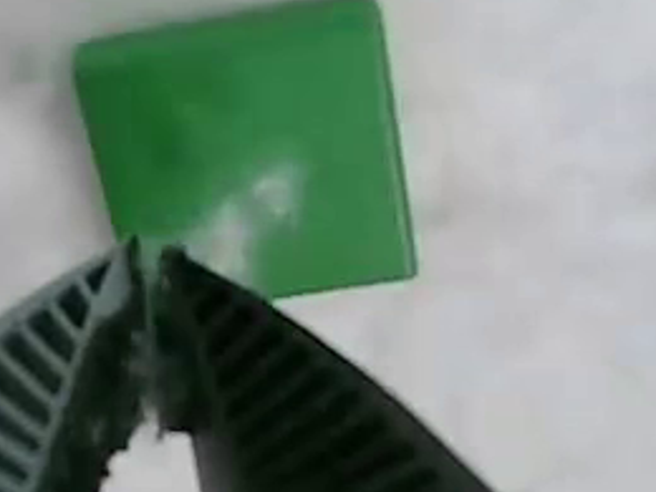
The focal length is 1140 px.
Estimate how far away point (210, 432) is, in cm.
10.3
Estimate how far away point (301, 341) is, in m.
0.11
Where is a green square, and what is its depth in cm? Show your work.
Pixel: (243, 132)
Endpoints: (103, 177), (397, 132)
Apparent size = √((397 − 103)² + (177 − 132)²) = 297 px
Real size ≈ 3.6 cm
Distance = focal length × real size ÷ apparent size = 1140 × 3.6 ÷ 297 = 13.8 cm
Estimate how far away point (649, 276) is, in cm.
15.0
